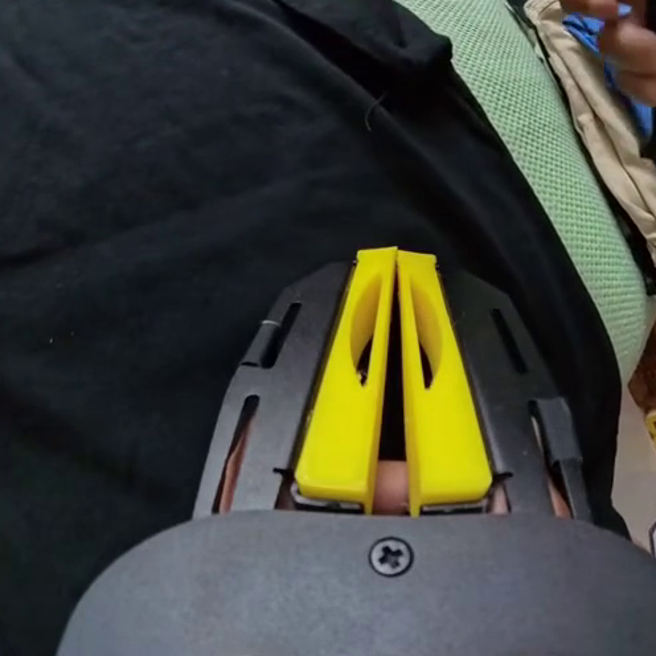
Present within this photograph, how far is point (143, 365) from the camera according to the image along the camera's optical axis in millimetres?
145

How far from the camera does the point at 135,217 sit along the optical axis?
0.156 meters

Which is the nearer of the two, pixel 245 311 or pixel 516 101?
pixel 245 311

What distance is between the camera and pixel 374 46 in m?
0.215

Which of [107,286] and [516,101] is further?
[516,101]

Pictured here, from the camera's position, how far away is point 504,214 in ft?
0.705

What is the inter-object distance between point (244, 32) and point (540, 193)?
25.5 centimetres

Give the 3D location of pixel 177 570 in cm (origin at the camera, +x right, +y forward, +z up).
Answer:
(-2.6, 5.2, -4.0)

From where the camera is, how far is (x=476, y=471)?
66 mm

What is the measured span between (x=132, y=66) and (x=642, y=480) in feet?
5.639

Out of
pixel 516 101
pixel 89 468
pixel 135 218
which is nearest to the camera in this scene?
pixel 89 468

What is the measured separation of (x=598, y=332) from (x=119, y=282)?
0.299 meters

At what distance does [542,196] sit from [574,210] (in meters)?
0.044

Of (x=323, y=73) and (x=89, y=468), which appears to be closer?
(x=89, y=468)

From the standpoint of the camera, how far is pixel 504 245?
21.0cm

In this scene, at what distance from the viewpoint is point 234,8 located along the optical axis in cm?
19.2

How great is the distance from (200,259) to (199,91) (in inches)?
4.01

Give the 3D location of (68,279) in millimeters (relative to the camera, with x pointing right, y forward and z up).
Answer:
(-113, 140, 17)

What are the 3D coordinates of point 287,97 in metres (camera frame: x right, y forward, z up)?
(-0.029, 0.193, 0.134)

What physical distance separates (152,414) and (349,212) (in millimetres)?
136

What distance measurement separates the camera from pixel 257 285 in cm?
16.8

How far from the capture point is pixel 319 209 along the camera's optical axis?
0.186 meters

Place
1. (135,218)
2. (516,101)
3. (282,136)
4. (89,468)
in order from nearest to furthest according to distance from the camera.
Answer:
(89,468) → (135,218) → (282,136) → (516,101)
